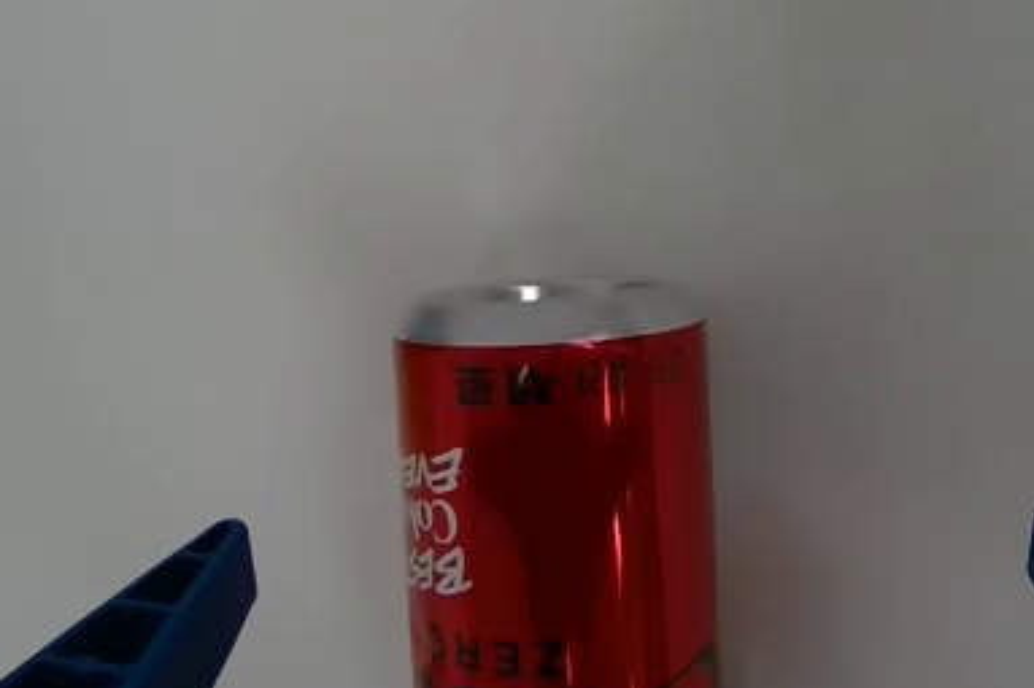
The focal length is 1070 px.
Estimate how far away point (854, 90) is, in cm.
18.6
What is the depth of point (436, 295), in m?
0.22
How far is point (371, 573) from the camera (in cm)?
23.0
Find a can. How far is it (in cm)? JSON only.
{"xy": [568, 638], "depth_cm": 15.8}
